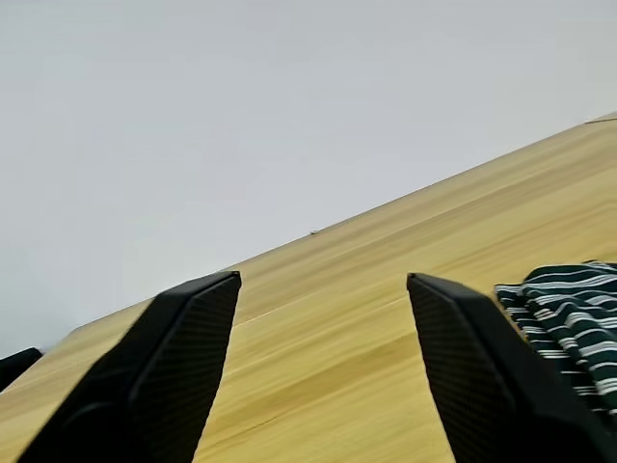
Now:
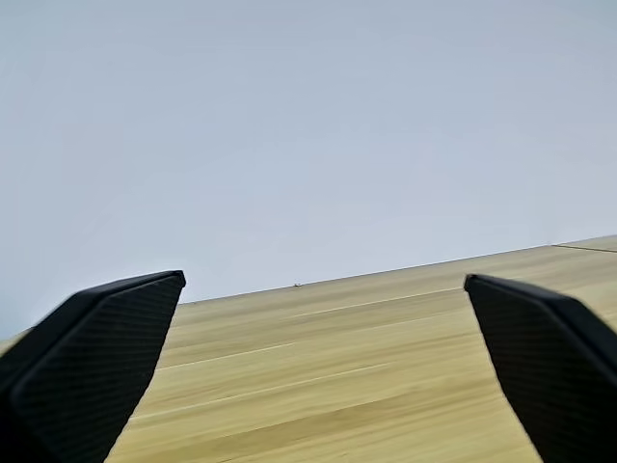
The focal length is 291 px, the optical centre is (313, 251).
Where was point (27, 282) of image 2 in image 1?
[58, 287]
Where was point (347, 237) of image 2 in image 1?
[356, 169]
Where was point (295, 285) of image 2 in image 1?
[311, 233]
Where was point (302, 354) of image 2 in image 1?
[333, 298]
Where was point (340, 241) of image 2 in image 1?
[350, 175]
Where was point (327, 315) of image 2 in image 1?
[351, 255]
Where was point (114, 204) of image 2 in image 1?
[109, 192]
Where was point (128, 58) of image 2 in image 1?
[69, 24]
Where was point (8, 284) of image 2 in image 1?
[41, 293]
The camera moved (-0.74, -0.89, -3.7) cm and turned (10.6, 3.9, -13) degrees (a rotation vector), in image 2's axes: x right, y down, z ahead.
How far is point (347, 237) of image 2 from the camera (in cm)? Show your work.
In image 1: (356, 169)
Lens distortion: small
With the camera's turn undone = (356, 169) rotated by (-10.6, -3.9, 13) degrees = (346, 234)
Parallax in y = 234 − 237 = -3 px, too small to triangulate
Depth ≈ 82.7 cm
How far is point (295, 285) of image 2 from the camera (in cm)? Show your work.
In image 1: (311, 233)
Lens distortion: small
With the camera's turn undone = (311, 233) rotated by (-10.6, -3.9, 13) degrees = (289, 284)
Parallax in x = 289 − 295 = -6 px, too small to triangulate
Depth ≈ 84.0 cm
